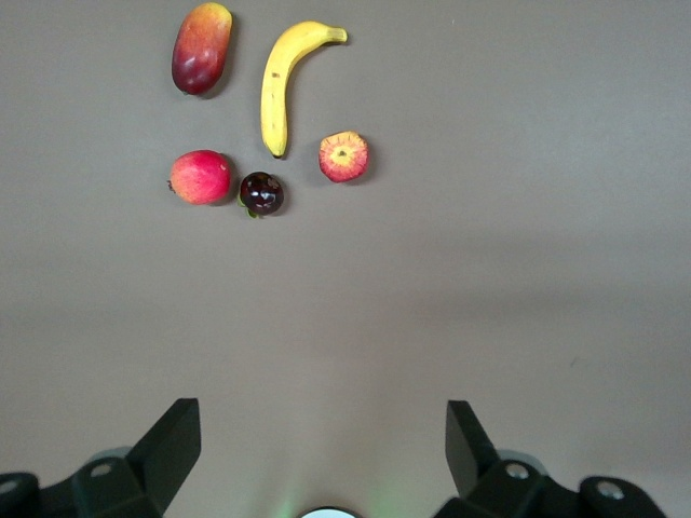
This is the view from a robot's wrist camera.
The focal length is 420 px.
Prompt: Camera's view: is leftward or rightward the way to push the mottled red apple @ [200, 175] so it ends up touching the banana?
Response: rightward

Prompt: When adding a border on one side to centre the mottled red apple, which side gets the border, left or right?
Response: left

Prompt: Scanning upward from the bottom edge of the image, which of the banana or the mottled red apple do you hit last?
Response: the banana

